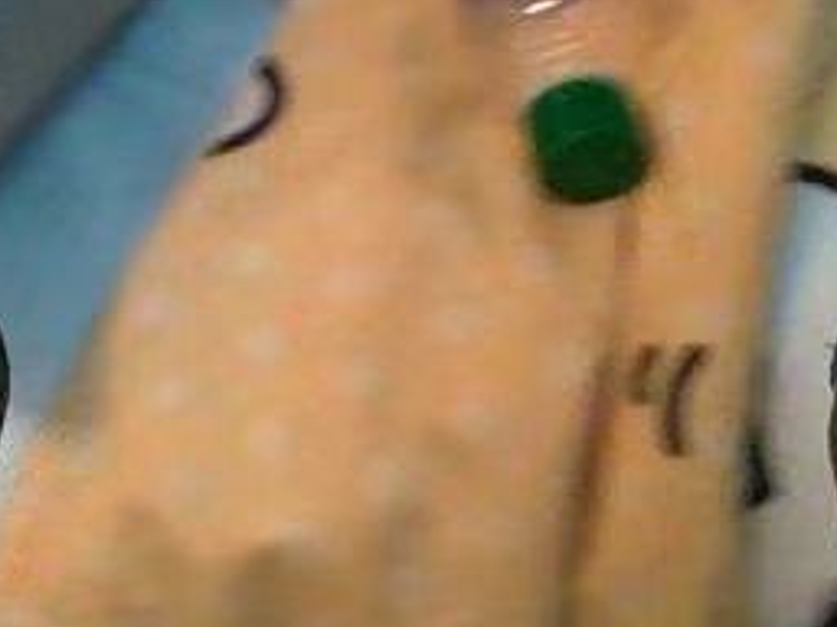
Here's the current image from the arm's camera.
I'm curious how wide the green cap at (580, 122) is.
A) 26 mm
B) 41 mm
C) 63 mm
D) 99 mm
A) 26 mm
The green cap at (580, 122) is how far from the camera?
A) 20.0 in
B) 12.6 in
B) 12.6 in
